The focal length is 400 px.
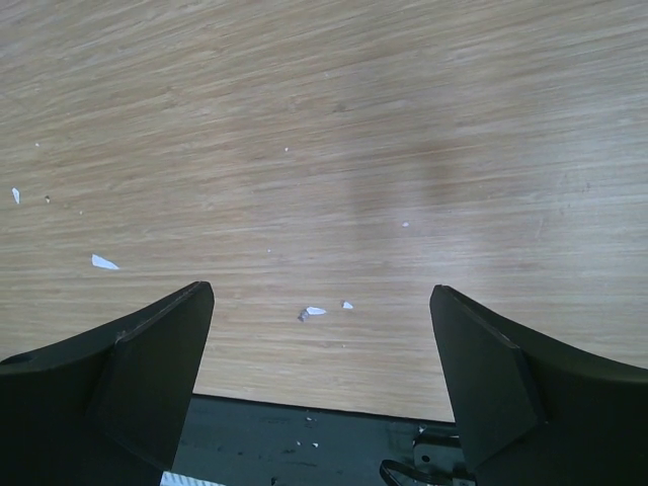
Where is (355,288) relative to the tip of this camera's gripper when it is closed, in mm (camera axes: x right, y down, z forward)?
(26, 17, 153)

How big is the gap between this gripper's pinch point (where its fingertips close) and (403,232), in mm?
142

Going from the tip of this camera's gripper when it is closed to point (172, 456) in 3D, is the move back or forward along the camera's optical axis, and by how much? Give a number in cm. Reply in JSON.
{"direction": "back", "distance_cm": 3.4}

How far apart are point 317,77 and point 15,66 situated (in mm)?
297

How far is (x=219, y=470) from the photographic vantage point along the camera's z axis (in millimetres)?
414

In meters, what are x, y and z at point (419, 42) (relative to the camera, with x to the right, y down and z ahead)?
(0.057, -0.122, 0.240)

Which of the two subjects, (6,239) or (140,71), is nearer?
(140,71)

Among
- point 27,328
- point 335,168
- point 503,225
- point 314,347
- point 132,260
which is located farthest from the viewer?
point 27,328

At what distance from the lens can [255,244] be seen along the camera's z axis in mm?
323

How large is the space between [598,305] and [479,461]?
0.196m

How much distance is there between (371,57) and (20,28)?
1.042 ft

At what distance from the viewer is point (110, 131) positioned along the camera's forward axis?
1.122ft

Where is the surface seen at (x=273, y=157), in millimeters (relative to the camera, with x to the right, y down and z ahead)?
(-38, -63, 295)

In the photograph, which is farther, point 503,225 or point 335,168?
point 335,168

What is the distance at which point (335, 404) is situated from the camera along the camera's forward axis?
0.341 metres

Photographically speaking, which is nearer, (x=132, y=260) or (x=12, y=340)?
(x=132, y=260)

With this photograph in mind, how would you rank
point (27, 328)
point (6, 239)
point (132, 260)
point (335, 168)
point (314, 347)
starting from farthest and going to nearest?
point (27, 328), point (6, 239), point (132, 260), point (314, 347), point (335, 168)

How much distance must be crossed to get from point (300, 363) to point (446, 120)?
226mm

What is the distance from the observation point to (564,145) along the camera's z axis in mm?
229

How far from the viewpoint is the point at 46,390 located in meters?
0.062

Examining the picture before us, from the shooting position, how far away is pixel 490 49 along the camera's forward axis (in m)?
0.228

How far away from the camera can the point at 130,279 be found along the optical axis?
0.386 m

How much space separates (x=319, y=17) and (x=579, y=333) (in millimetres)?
266

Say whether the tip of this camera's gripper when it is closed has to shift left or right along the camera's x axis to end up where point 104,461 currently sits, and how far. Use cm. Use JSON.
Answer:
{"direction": "left", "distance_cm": 4.3}

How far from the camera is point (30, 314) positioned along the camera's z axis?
46.1cm

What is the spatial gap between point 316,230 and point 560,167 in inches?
6.48

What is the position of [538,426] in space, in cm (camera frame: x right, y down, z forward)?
(4.0, 3.5, 7.4)
